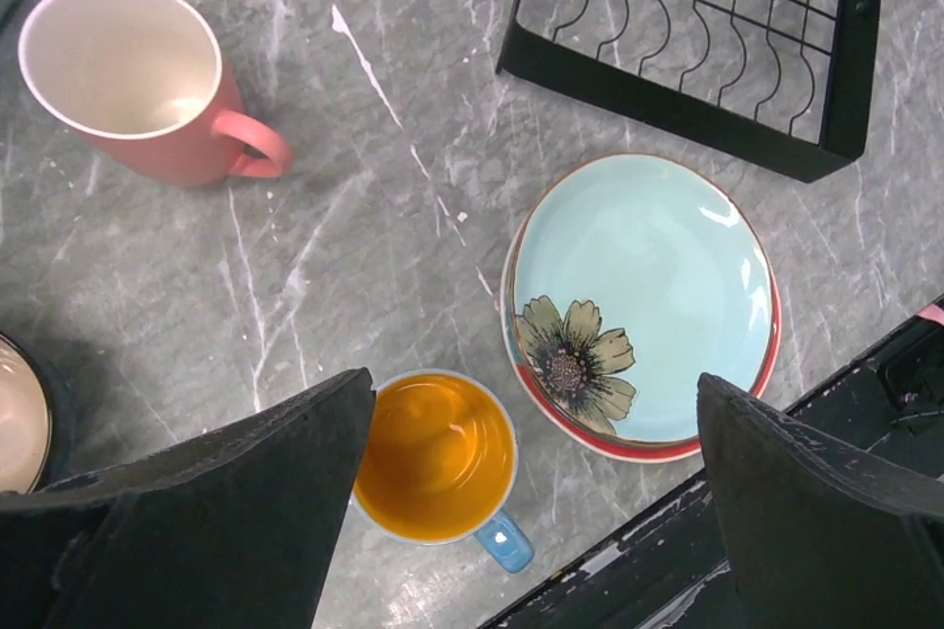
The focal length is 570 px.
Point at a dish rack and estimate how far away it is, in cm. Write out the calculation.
Position in the image: (742, 72)
Edges: (555, 91), (871, 91)
Size in the image = 871 − 555 = 316 px
Actual size ≈ 25.6 cm
Distance = focal length × actual size / size in the image = 570 × 25.6 / 316 = 46.2 cm
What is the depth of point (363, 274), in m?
0.386
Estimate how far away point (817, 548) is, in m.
0.081
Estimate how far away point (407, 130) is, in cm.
40.6
